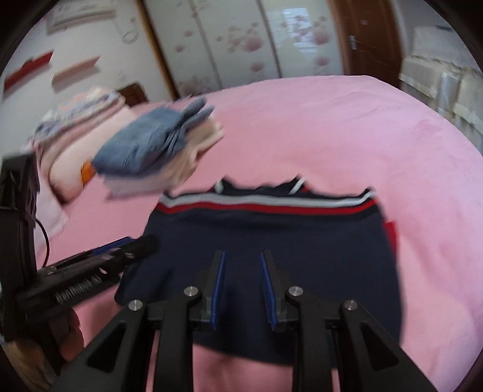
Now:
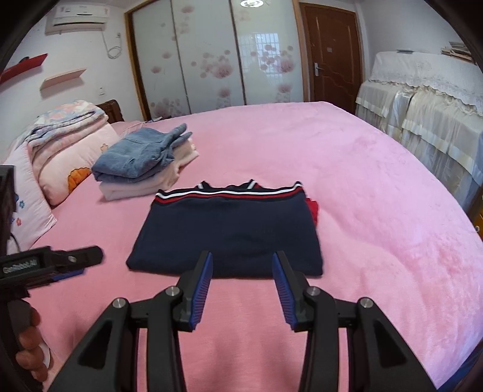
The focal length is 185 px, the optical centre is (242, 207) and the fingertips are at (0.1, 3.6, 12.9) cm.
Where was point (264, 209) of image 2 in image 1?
[316, 231]
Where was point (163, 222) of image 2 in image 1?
[167, 241]
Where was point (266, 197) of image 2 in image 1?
[318, 213]
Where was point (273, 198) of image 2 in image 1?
[329, 216]
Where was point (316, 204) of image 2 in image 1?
[394, 227]
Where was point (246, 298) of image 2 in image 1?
out of view
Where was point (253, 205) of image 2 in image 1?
[299, 223]
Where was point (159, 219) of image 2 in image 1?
[162, 236]
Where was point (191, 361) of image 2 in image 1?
out of view
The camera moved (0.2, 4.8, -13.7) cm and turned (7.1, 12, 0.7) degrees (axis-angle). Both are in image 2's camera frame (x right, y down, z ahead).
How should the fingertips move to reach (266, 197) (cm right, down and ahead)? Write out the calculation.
Match in image 1: (318, 213)
Lens distortion: small
With the camera's turn undone = (318, 213) rotated by (-7.1, -12, -0.7) degrees = (276, 235)
Shift in y = 235 - 197 = 38 px
Pixels from centre = 235 - 207 = 28 px
Depth = (focal length * move down - pixels from centre * move ahead) / shift = (185 * 4.8 - 28 * (-13.7)) / 38 = (888 - (-383.6)) / 38 = 1271.6 / 38 = 33.5 cm
Right of the camera = (x - centre x) * depth / focal length = (266 - 242) * 33.5 / 185 = 4.3 cm
Down from the camera = (y - centre y) * depth / focal length = (197 - 207) * 33.5 / 185 = -1.8 cm
From the fingertips = (right, down, depth) - fingertips = (4.3, -1.8, 33.5) - (0.1, 3.6, 12.9) = (4.2, -5.4, 20.6) cm
Between the fingers? no
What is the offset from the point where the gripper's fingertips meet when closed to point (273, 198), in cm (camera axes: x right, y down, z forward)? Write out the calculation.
Match in image 1: (329, 216)
Lens distortion: small
With the camera's turn undone = (329, 216) rotated by (-7.1, -12, -0.7) degrees = (286, 237)
Shift in y = 237 - 198 = 39 px
Pixels from centre = 237 - 207 = 30 px
Depth = (focal length * move down - pixels from centre * move ahead) / shift = (185 * 4.8 - 30 * (-13.7)) / 39 = (888 - (-411)) / 39 = 1299 / 39 = 33.3 cm
Right of the camera = (x - centre x) * depth / focal length = (273 - 242) * 33.3 / 185 = 5.6 cm
Down from the camera = (y - centre y) * depth / focal length = (198 - 207) * 33.3 / 185 = -1.6 cm
From the fingertips = (right, down, depth) - fingertips = (5.6, -1.6, 33.3) - (0.1, 3.6, 12.9) = (5.5, -5.2, 20.4) cm
Between the fingers? no
